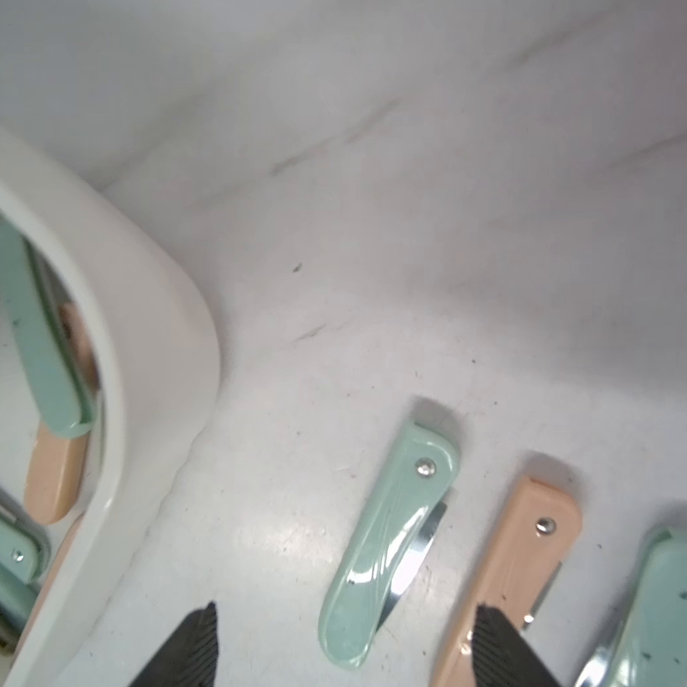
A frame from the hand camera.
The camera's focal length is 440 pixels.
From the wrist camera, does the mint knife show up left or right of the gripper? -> Right, judging by the image.
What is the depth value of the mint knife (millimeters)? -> It's roughly 156mm from the lens.
